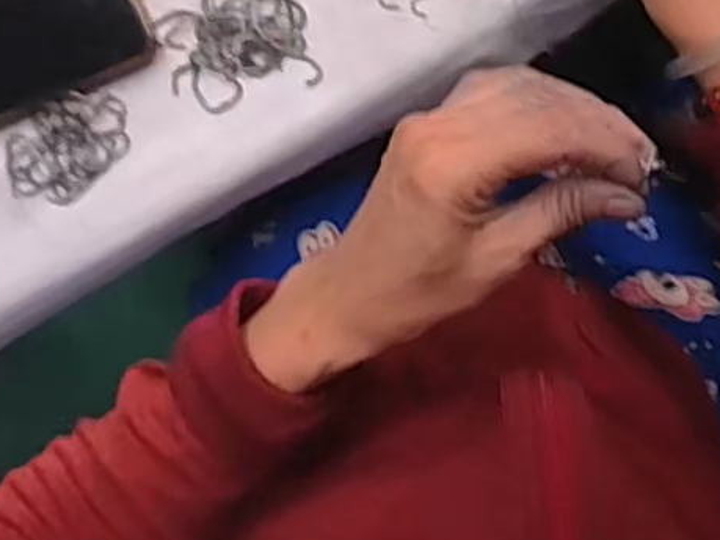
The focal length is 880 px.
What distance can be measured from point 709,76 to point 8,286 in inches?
14.31

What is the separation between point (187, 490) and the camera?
352 mm

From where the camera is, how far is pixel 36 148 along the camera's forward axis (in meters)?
0.458

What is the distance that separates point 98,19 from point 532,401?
0.926ft

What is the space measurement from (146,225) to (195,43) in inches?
3.84

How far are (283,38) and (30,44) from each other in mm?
125

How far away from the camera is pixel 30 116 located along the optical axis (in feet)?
1.492

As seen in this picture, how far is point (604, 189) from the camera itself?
0.295 m

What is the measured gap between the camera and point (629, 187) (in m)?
0.290

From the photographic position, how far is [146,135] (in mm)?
460

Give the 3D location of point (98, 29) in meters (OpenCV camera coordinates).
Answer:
(-0.131, -0.122, 0.441)

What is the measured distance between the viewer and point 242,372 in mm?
333

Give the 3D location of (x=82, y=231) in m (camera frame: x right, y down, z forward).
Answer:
(-0.141, -0.022, 0.465)

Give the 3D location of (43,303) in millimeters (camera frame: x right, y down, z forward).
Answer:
(-164, 14, 485)

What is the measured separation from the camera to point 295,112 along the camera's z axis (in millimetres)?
459

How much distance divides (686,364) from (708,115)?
159 mm

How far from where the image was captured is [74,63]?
0.447 meters
